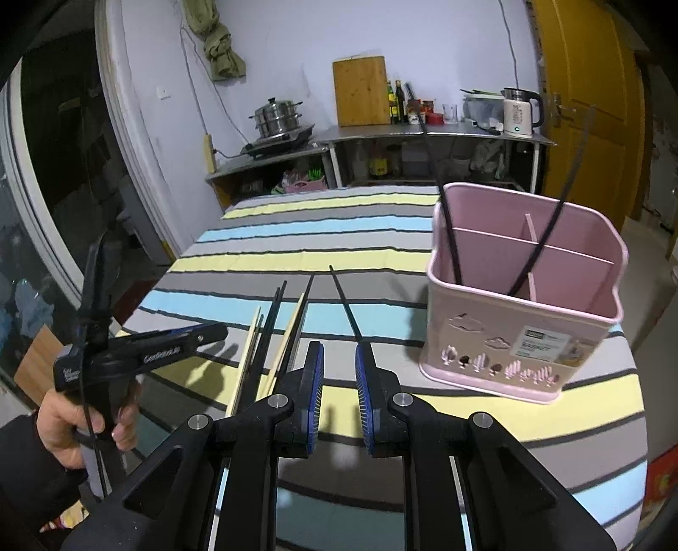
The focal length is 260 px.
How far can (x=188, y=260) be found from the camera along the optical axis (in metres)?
0.47

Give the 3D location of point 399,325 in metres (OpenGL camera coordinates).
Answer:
(0.065, -0.043, -0.264)

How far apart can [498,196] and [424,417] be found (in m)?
0.19

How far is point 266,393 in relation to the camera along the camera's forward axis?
0.23 m

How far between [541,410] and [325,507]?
0.20 metres

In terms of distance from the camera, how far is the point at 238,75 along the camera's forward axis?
3.949 feet

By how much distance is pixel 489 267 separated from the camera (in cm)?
16.6

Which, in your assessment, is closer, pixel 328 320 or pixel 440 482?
pixel 440 482

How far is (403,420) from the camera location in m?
0.07

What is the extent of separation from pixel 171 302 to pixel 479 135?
122.3 centimetres

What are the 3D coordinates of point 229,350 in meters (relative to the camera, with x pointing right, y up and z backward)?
(-0.125, -0.078, -0.282)

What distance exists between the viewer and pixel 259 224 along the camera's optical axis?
0.52m

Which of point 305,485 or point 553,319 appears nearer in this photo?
point 553,319

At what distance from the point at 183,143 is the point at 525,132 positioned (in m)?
1.69

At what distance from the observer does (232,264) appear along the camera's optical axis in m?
0.42

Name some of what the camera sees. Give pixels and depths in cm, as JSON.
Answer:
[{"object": "pink utensil basket", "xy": [521, 338], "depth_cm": 13.7}]

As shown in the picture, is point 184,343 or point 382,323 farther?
point 382,323

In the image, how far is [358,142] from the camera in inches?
51.65
